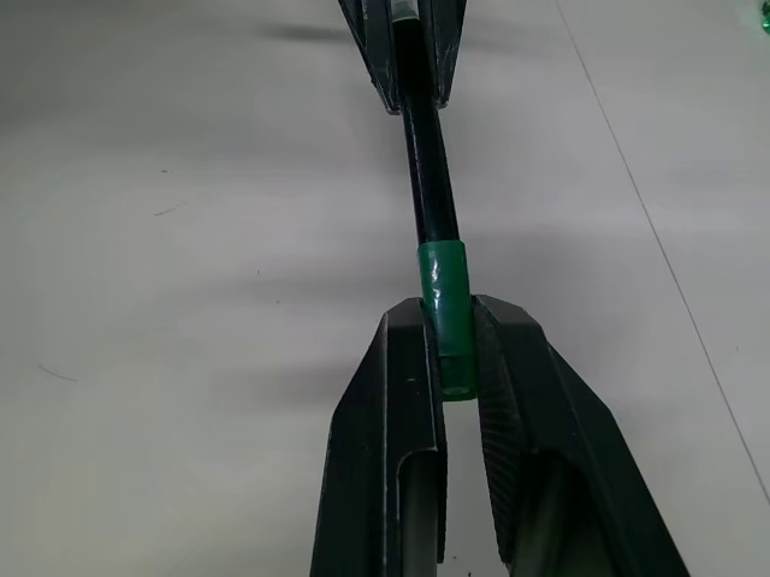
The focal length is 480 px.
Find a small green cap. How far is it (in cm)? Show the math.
Position in the image: (443, 307)
Edges: (440, 240), (460, 400)
Size in pixels = √((460 − 440)² + (400 − 240)²) = 161 px
Actual size ≈ 3.3 cm
Distance = focal length × actual size / size in pixels = 480 × 3.3 / 161 = 9.8 cm
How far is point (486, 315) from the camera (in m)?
0.085
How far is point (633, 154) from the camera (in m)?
0.301
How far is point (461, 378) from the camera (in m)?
0.090
